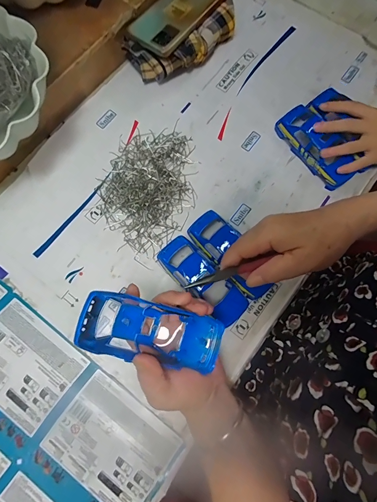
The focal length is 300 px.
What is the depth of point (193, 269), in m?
0.357
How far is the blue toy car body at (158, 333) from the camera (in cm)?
28.1
